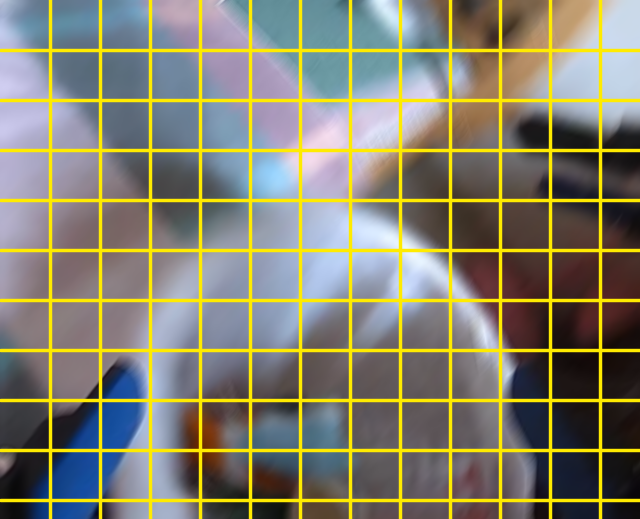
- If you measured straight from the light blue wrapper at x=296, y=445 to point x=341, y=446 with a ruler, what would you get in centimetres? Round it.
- About 3 centimeters.
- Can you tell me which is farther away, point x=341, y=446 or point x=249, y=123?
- Point x=249, y=123.
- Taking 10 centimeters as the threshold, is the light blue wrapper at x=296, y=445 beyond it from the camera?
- Yes.
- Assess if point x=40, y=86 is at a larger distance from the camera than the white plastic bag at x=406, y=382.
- No.
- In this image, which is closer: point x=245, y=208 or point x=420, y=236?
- Point x=245, y=208.
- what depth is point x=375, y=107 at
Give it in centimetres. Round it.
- About 65 centimeters.
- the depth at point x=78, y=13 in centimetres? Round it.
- About 34 centimeters.
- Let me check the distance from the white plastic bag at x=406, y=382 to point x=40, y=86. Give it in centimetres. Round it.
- About 35 centimeters.
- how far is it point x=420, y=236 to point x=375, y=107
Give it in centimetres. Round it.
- About 71 centimeters.
